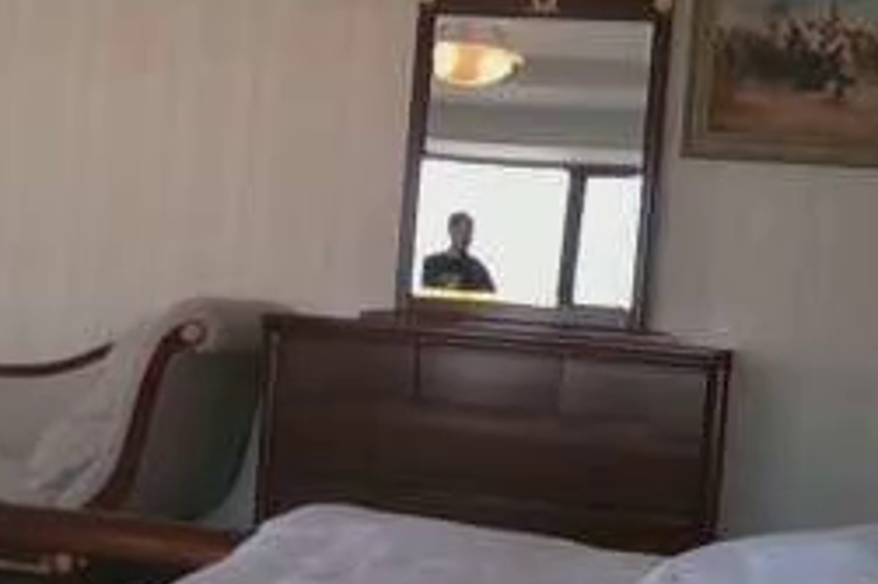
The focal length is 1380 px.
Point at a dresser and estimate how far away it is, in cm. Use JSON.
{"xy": [498, 424], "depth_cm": 333.8}
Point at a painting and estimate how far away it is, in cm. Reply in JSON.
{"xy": [848, 54], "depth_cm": 360.5}
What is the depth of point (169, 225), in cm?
399.1
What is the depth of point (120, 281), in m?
4.024
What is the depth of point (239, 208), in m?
3.949
